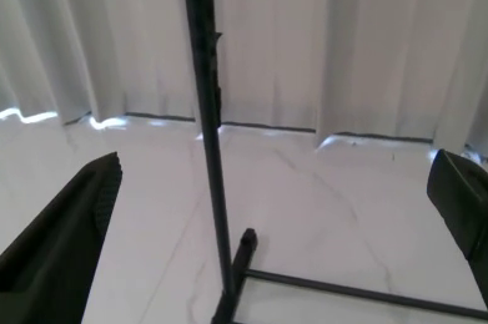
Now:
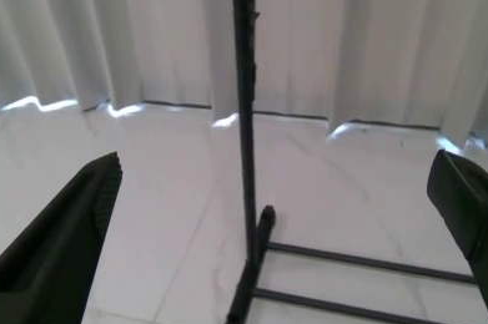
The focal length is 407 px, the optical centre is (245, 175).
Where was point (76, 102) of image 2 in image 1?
[57, 115]
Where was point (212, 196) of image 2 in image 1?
[193, 217]
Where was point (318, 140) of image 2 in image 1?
[306, 154]
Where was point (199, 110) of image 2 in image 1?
[182, 123]
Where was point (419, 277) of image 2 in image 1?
[409, 308]
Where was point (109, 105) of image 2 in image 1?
[91, 117]
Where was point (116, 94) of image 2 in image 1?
[98, 105]
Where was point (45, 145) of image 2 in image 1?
[23, 161]
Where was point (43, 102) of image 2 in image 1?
[25, 114]
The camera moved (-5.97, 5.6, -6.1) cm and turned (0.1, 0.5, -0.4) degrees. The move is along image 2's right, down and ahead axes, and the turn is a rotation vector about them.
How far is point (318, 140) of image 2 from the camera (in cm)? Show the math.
Same point in image 1: (306, 154)
Lens distortion: small
With the camera's turn undone = (306, 154) rotated by (-0.1, -0.5, 0.4) degrees = (303, 155)
Parallax in x = 303 - 318 = -15 px
Pixels from centre = 303 - 245 = 58 px
Depth = (focal length * move right - pixels from centre * move ahead) / parallax = (407 * (-5.97) - 58 * (-6.1)) / (-15) = (-2429.79 - (-353.8)) / (-15) = -2075.99 / (-15) = 138.4 cm
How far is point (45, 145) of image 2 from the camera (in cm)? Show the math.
Same point in image 1: (23, 161)
Lens distortion: small
With the camera's turn undone = (23, 161) rotated by (-0.1, -0.5, 0.4) degrees = (18, 160)
Parallax in x = 18 - 45 = -27 px
Pixels from centre = 18 - 245 = -227 px
Depth = (focal length * move right - pixels from centre * move ahead) / parallax = (407 * (-5.97) - (-227) * (-6.1)) / (-27) = (-2429.79 - 1384.7) / (-27) = -3814.49 / (-27) = 141.3 cm
